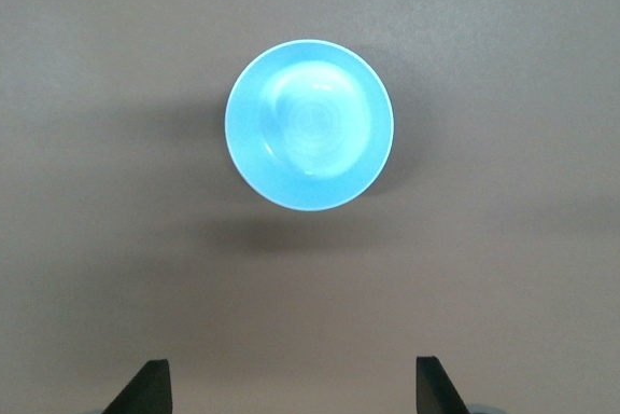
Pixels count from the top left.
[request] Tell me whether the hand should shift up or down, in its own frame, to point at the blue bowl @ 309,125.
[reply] up
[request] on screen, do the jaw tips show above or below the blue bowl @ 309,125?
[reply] below
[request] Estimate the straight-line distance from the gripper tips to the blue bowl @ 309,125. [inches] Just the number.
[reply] 8.3
